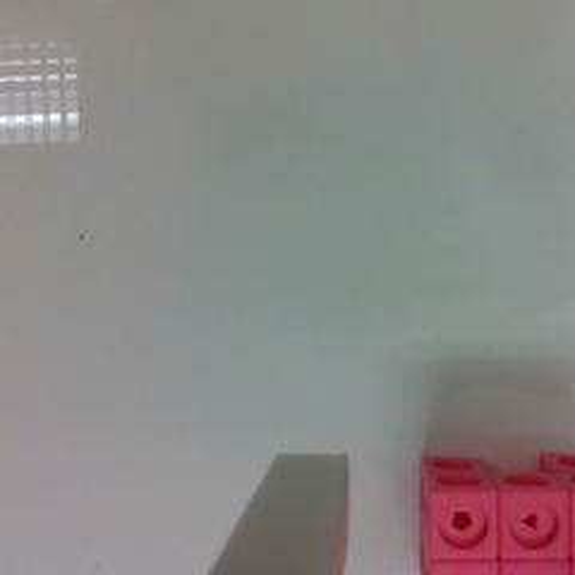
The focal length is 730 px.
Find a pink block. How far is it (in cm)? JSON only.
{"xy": [533, 521], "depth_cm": 20.7}
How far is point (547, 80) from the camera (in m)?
0.24
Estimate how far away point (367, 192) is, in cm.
24.2
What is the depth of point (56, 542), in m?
0.24
